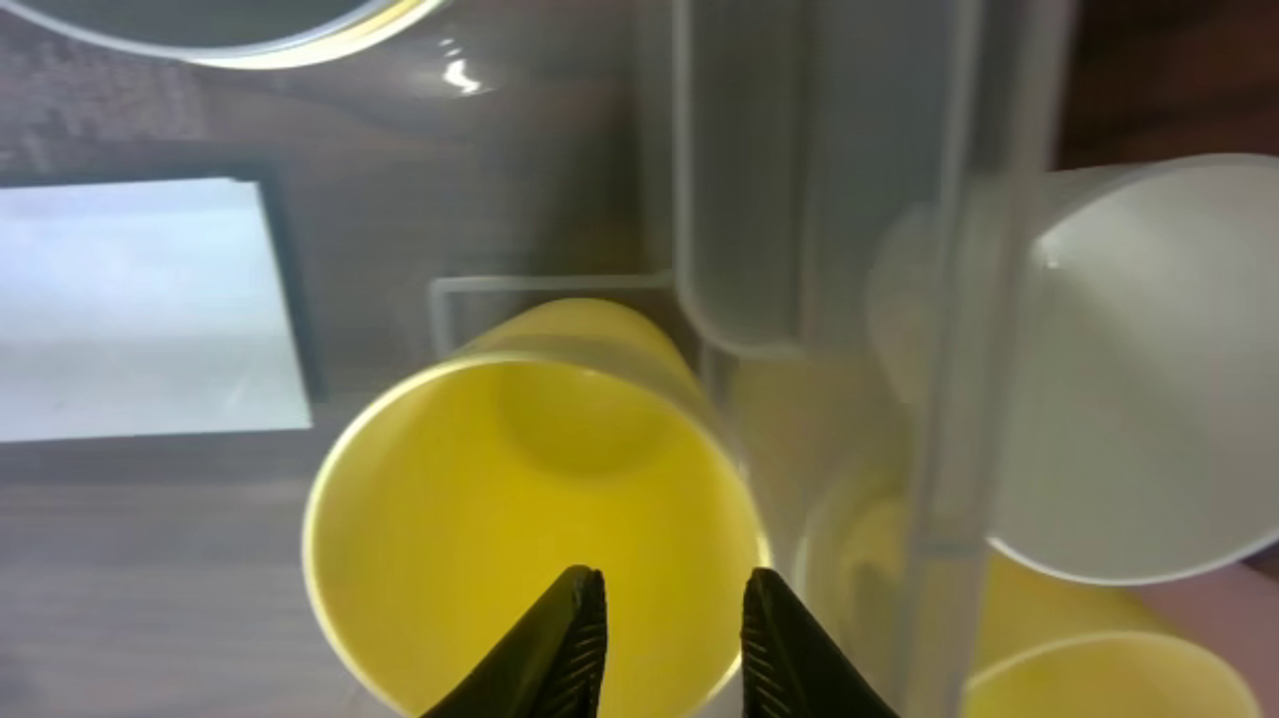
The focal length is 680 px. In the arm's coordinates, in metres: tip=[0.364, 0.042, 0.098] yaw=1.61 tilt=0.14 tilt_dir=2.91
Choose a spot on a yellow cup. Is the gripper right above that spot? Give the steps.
Yellow cup: at (1095, 685)
Where the gripper would land: (653, 384)
Gap right in the image ≈ 0.116 m
Gap up in the image ≈ -0.070 m
Image right, in the arm's axes = (cos(yaw), sin(yaw)) = (cos(1.61), sin(1.61)) = (-0.039, 0.999)
Image up, in the arm's axes = (-sin(yaw), cos(yaw)) = (-0.999, -0.039)
Move = gap right · image right + gap up · image up = 0.116 · (-0.039, 0.999) + (-0.070) · (-0.999, -0.039) = (0.065, 0.119) m
Goal = tip + move = (0.364, 0.042) + (0.065, 0.119) = (0.429, 0.161) m
Distance to move = √(0.065² + 0.119²) = 0.136 m
Lined up (within 0.02 m)? 0.136 ≥ 0.02, so no
